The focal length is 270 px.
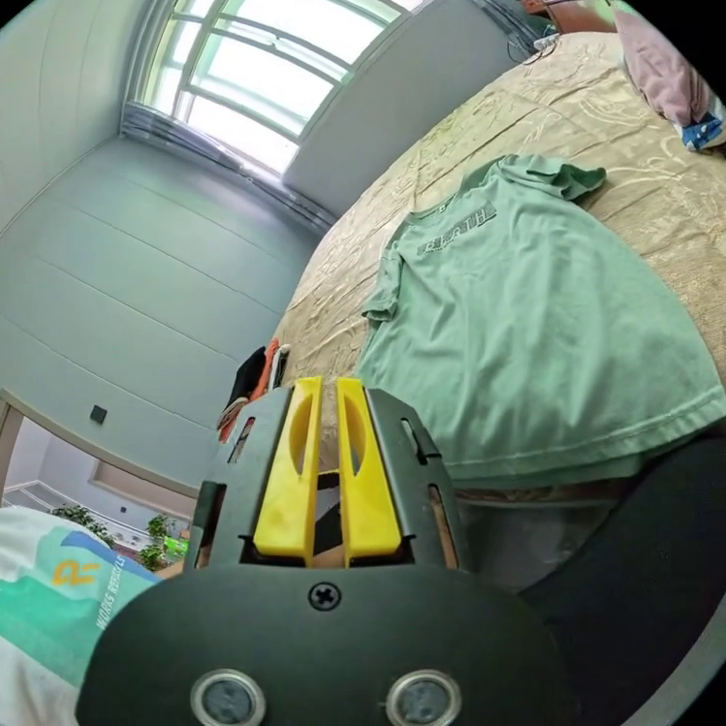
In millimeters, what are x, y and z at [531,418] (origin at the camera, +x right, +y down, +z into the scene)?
(171, 51, 241)

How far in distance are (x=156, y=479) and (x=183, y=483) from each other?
0.192 meters

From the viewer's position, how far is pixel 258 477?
0.069 m

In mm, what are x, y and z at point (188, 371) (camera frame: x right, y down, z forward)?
(-1226, 37, 1654)

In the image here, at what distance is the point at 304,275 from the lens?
66.59 inches

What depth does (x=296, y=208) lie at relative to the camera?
2.411 metres

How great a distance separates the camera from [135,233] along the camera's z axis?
5.178ft

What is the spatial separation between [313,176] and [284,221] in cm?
54.6

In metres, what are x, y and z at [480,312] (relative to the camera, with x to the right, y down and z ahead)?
(0.170, -0.075, 0.374)

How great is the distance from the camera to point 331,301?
987 millimetres

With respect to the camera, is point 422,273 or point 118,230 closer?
point 422,273

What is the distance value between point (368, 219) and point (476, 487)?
1193mm

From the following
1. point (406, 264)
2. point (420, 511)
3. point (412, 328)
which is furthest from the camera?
point (406, 264)

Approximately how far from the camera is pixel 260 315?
210.4cm

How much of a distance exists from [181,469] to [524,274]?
2002 mm

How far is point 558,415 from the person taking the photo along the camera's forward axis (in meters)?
0.219

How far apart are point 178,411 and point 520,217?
199.3 cm

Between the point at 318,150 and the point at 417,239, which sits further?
the point at 318,150

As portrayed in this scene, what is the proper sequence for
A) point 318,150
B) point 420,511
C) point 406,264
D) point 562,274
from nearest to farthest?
point 420,511
point 562,274
point 406,264
point 318,150

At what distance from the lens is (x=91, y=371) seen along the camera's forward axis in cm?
122.0

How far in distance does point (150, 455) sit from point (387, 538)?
197.7 cm

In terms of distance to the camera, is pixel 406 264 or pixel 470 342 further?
pixel 406 264

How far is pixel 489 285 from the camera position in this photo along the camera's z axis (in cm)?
38.2
